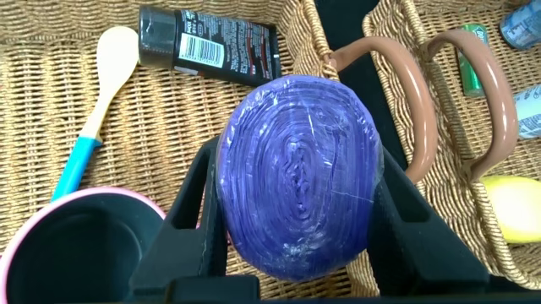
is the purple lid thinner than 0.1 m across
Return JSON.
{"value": true}
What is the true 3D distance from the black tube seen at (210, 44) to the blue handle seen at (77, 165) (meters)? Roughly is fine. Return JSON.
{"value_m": 0.14}
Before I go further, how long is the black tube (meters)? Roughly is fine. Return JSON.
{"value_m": 0.13}
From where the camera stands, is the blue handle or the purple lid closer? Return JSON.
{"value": "purple lid"}
